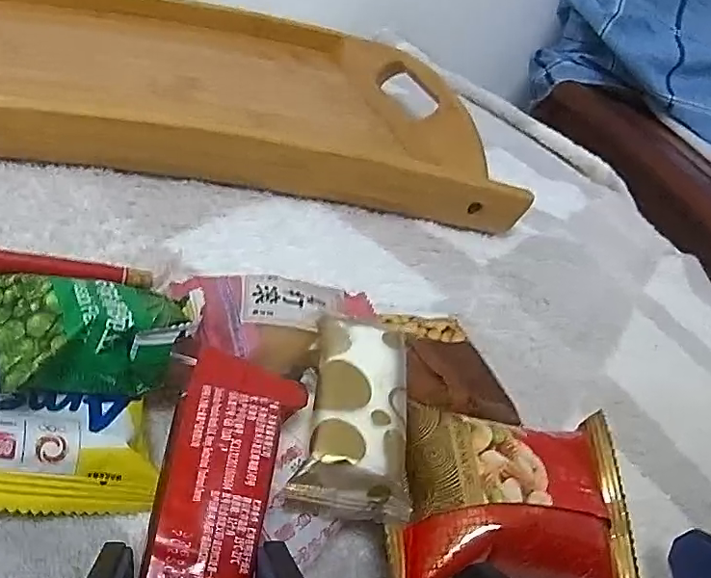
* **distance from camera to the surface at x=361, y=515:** 0.178 metres.
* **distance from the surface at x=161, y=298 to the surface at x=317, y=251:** 0.107 metres.
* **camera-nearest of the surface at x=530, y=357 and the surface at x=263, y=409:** The surface at x=263, y=409.
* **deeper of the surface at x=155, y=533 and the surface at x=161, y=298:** The surface at x=161, y=298.
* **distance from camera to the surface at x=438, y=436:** 0.198 metres.
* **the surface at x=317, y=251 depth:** 0.294 metres.
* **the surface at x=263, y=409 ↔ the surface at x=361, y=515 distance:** 0.038 metres.
